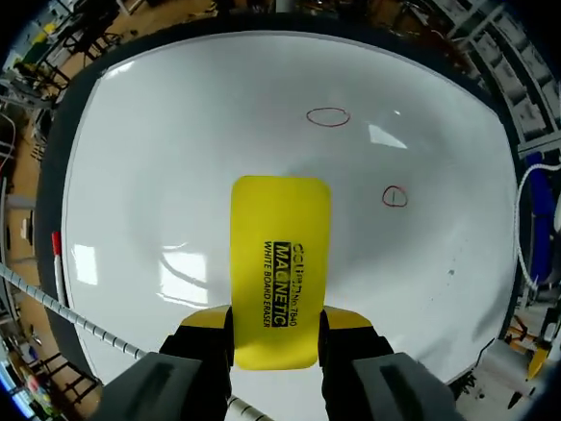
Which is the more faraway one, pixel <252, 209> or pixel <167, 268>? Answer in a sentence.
From the camera's viewpoint, the farther of pixel <252, 209> and pixel <167, 268> is pixel <167, 268>.

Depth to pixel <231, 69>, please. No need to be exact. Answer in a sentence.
The z-distance from the camera to pixel <231, 69> is 20 cm.

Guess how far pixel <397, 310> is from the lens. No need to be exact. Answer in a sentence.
The photo places pixel <397, 310> at a depth of 18 cm.

